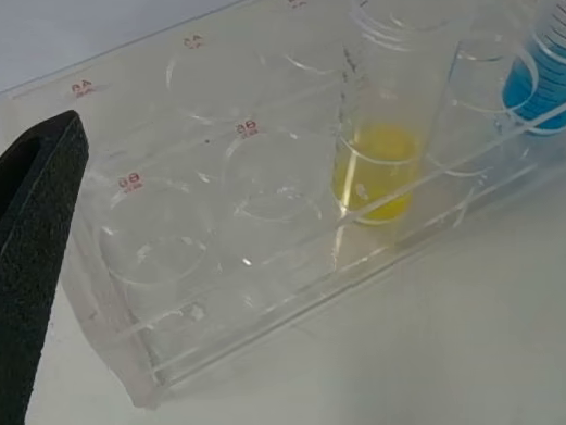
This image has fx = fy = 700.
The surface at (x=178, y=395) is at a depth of 243 mm.
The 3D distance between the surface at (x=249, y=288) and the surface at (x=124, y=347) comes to 47 mm.
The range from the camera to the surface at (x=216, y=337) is 249 mm.
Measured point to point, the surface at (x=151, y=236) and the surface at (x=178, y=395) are 57 mm apart.
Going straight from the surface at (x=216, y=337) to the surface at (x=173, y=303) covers 19 mm.
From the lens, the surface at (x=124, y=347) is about 247 mm away.
